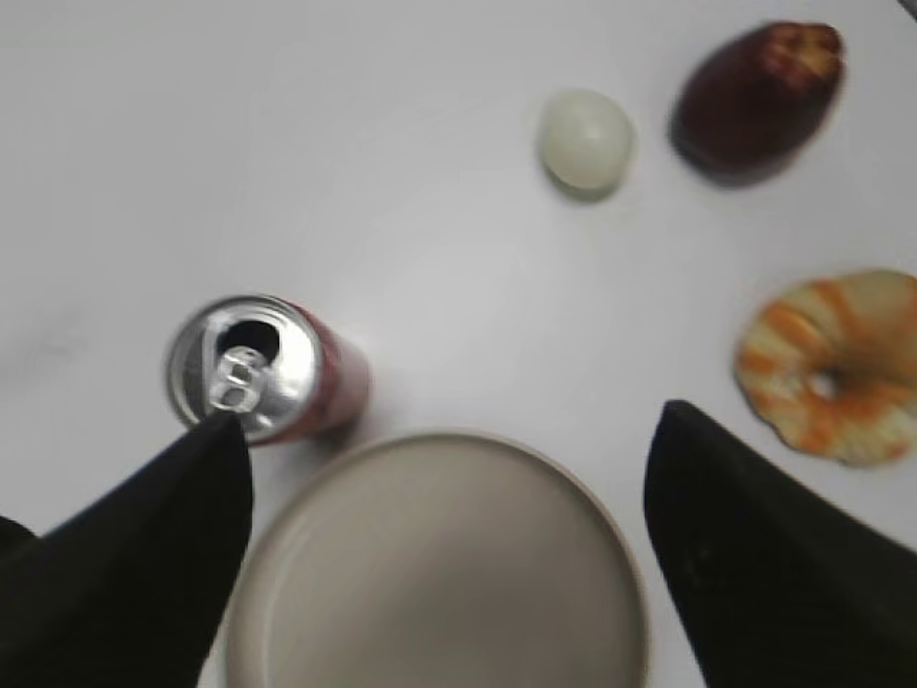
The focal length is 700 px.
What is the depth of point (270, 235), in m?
0.397
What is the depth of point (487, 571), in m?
0.359
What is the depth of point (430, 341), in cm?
38.4
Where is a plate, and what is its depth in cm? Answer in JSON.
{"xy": [444, 559], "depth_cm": 36.0}
